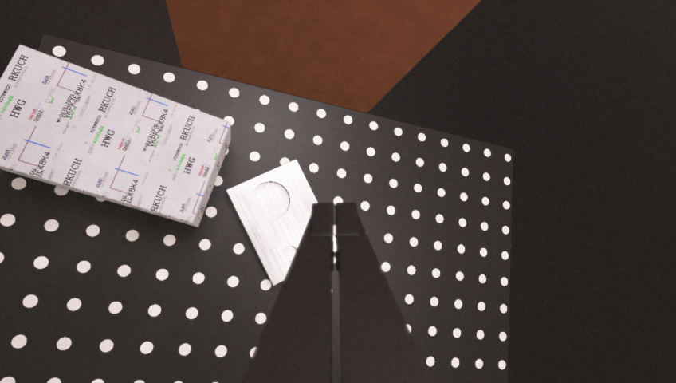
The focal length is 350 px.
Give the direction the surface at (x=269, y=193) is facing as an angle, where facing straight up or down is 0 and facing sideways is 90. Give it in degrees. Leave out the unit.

0

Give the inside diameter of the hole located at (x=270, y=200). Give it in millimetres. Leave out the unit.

45

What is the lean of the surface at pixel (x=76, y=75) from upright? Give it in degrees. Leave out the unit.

90

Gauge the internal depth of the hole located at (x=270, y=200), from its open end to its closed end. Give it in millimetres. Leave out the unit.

6

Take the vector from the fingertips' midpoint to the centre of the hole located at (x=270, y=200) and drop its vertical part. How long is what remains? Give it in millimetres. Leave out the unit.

47

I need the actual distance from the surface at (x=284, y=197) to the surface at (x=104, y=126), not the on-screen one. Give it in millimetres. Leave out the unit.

193

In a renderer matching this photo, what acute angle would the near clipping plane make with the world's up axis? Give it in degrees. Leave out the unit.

71

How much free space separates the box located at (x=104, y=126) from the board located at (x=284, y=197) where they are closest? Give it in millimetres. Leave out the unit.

15

